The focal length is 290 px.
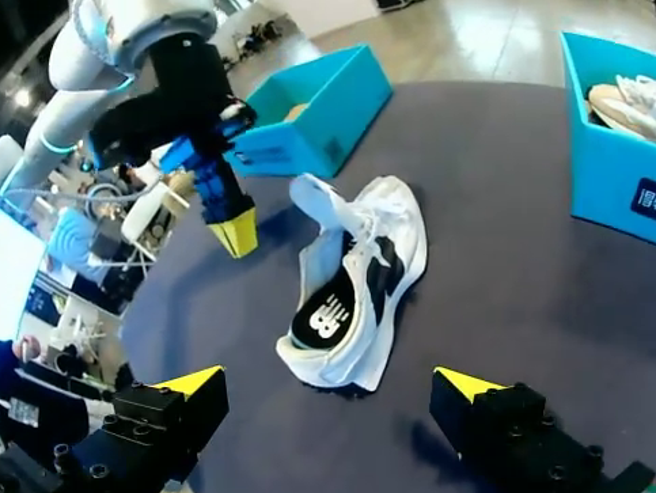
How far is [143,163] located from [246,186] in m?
0.570

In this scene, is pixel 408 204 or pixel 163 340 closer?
pixel 408 204

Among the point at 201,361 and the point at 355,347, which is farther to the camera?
the point at 201,361

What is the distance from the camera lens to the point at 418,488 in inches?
8.09

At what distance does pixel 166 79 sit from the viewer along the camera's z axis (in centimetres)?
15.0

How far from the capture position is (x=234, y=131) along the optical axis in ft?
0.593

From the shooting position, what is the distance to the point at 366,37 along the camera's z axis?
11.328ft

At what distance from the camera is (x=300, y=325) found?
0.904 ft

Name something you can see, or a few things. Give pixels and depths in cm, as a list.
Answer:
- dark insole (322,323): 28.0 cm
- shoe (366,273): 27.9 cm

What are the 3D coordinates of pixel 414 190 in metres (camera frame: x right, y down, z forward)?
(0.132, -0.086, 0.418)

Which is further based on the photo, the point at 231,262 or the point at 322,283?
the point at 231,262

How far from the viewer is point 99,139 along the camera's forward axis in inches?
5.03

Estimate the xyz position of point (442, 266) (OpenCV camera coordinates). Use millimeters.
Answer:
(141, 24, 332)

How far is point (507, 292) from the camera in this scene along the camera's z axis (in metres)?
0.272

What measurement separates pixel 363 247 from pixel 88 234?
3.137 meters

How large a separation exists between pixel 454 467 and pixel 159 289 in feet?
2.642

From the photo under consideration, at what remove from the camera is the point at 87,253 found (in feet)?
7.123

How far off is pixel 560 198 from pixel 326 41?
548.3 cm
